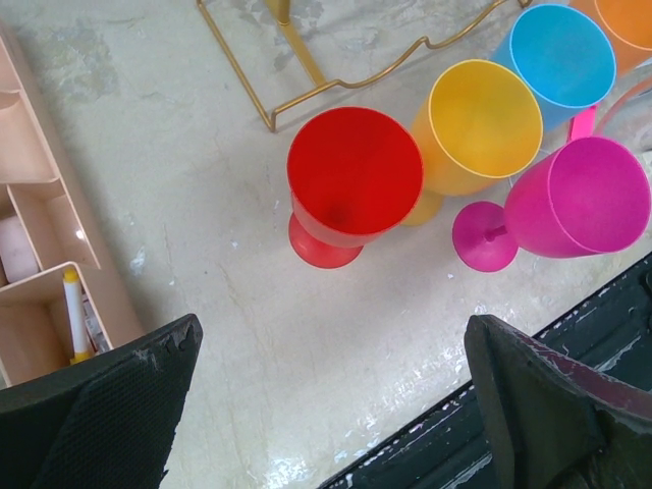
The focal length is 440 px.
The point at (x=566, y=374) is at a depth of 0.09 m.
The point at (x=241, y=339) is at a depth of 0.40 m.
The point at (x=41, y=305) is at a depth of 0.37 m.
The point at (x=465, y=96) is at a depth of 0.32 m.
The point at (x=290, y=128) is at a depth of 0.44 m.
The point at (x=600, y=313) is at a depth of 0.44 m.
